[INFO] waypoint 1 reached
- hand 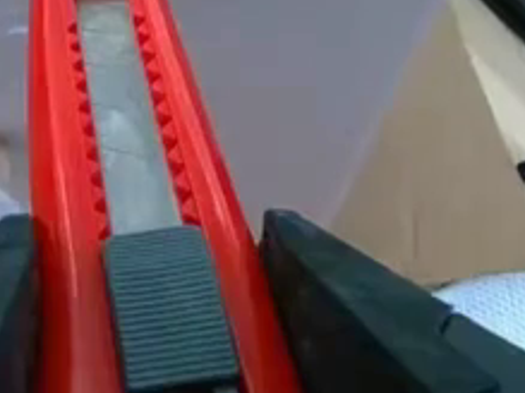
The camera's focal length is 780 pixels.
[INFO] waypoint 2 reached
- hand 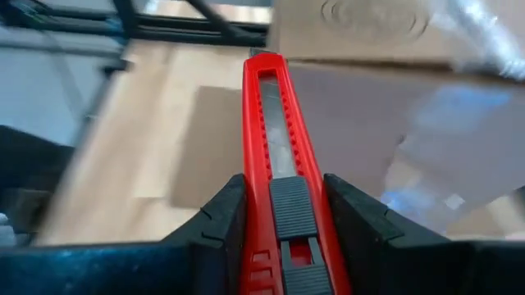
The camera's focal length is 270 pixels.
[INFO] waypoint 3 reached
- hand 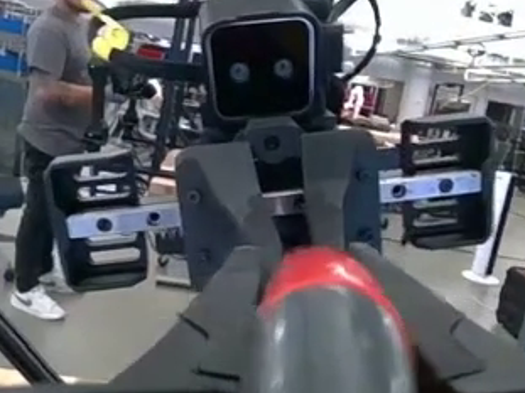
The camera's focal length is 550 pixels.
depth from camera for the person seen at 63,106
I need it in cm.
241.5 centimeters
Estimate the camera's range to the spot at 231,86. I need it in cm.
20.5 centimeters
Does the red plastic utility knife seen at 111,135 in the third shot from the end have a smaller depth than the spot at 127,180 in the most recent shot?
yes
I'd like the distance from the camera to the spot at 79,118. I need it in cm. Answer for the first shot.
10.6 centimeters
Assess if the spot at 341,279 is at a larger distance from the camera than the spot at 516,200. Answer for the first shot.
no
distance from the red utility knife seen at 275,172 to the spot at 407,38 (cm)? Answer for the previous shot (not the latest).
14.5 centimeters
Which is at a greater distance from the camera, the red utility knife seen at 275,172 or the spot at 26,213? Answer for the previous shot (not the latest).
the spot at 26,213
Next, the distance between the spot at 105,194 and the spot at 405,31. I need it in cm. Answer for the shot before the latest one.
40.4 centimeters
